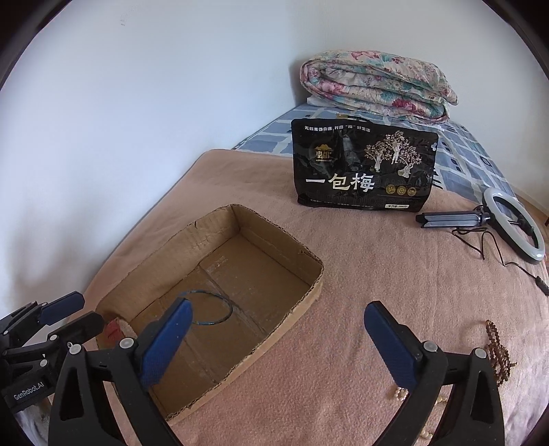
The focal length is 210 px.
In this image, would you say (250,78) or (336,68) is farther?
(336,68)

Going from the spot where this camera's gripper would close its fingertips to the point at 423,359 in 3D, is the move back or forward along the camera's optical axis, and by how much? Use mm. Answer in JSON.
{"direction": "back", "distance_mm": 72}

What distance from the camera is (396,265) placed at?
0.859 feet

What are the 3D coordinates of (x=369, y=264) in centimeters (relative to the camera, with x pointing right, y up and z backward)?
(12.7, -3.6, -27.0)

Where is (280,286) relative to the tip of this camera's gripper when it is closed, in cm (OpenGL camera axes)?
(0.3, -2.4, -12.8)

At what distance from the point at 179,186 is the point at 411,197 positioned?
48.2 cm

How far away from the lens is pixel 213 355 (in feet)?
0.673

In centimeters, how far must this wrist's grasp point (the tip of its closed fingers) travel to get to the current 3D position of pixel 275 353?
12.0

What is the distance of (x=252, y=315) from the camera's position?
0.235m

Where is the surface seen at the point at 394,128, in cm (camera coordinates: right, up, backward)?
(16.9, 15.7, -23.8)

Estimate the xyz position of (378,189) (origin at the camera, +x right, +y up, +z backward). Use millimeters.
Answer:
(166, 78, -307)

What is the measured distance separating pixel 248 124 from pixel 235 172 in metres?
0.312

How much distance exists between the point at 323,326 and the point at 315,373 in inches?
2.19

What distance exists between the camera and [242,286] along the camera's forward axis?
26.2 centimetres

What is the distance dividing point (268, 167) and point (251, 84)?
1.312ft

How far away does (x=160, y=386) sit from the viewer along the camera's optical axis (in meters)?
0.176

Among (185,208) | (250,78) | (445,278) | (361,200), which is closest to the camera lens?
(445,278)

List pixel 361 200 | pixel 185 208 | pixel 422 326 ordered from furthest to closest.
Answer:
pixel 185 208 > pixel 361 200 > pixel 422 326

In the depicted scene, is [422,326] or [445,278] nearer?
[422,326]

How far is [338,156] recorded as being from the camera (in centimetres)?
29.3

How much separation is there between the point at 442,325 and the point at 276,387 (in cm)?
21.7

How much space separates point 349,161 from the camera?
294 millimetres

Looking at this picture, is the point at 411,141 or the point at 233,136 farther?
the point at 233,136

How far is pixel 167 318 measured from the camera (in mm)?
84

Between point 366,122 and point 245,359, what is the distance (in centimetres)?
31.8

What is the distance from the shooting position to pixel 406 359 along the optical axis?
60 mm

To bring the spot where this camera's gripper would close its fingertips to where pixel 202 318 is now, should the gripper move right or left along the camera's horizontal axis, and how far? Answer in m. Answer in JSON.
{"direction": "left", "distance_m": 0.093}
